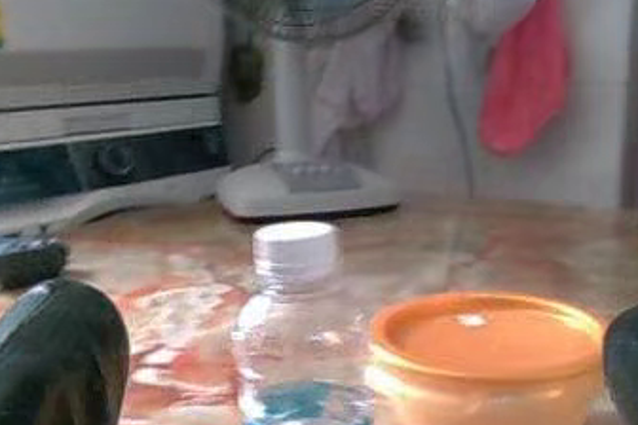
Operator: Which of these is tinier in real life, the white lid or the bottle?
Robot: white lid
Operator: Which vertical direction in the image is the white lid from the bottle? Answer up or down.
Robot: up
